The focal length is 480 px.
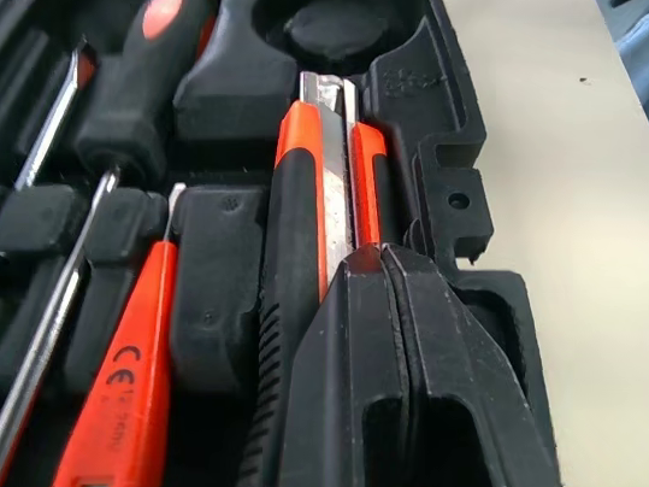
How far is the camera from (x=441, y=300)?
7.1 centimetres

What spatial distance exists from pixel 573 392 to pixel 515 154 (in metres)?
0.076

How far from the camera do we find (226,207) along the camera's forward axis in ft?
0.381

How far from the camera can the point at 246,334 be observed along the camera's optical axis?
3.97 inches

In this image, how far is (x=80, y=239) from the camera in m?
0.116

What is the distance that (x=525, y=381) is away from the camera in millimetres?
85

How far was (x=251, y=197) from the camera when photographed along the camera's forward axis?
0.387 ft

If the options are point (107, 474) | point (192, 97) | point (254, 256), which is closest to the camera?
point (107, 474)

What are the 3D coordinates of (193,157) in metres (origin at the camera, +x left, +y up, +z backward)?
(0.038, 0.025, -0.140)

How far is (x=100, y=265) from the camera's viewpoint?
110 mm

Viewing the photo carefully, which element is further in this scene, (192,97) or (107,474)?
(192,97)

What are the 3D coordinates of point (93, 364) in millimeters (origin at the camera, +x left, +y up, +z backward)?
(48, -25, -100)

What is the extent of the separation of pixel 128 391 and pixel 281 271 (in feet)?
0.121

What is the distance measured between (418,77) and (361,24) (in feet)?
0.132

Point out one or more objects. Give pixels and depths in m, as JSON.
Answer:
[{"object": "utility knife", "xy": [324, 181], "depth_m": 0.115}, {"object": "orange pen-like screwdriver", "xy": [119, 391], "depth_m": 0.092}]

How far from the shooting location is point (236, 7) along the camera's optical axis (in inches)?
6.36

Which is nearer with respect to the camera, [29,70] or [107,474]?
[107,474]

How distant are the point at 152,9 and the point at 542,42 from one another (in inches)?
5.76
